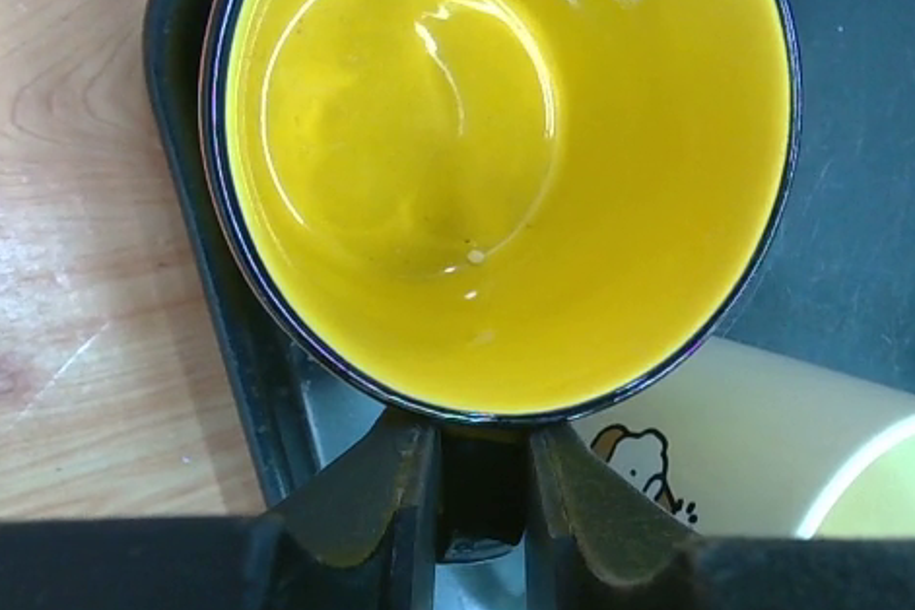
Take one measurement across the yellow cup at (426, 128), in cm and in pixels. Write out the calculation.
Real span ~ 8.6 cm
Opposite edges: (203, 128), (795, 128)
Apparent span = 795 - 203 = 592 px
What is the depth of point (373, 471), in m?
0.097
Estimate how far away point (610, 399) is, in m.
0.112
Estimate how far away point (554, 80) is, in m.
0.146
